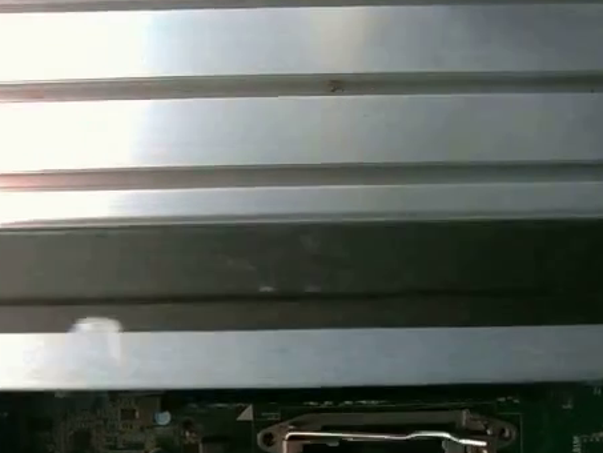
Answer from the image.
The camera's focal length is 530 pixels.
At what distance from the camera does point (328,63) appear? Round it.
0.24 meters
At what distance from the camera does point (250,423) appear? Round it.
0.20 meters
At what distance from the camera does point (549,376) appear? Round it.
0.06 meters
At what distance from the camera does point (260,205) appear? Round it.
0.24 meters
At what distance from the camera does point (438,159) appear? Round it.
0.23 meters
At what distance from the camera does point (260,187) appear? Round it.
0.24 meters
